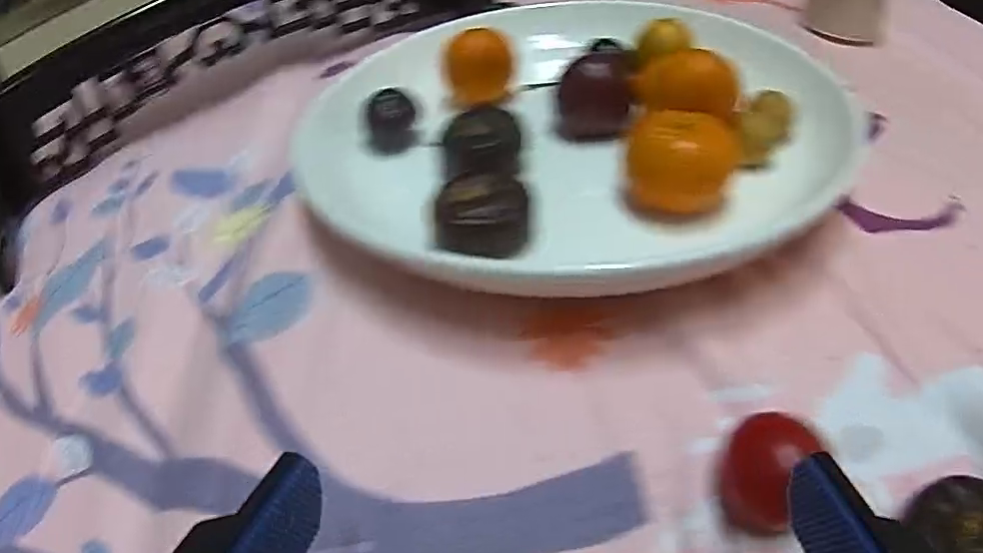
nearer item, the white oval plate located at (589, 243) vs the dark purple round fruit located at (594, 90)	white oval plate
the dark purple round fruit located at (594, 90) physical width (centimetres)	3.4
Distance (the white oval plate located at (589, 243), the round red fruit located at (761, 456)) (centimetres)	11.3
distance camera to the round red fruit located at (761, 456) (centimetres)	14.2
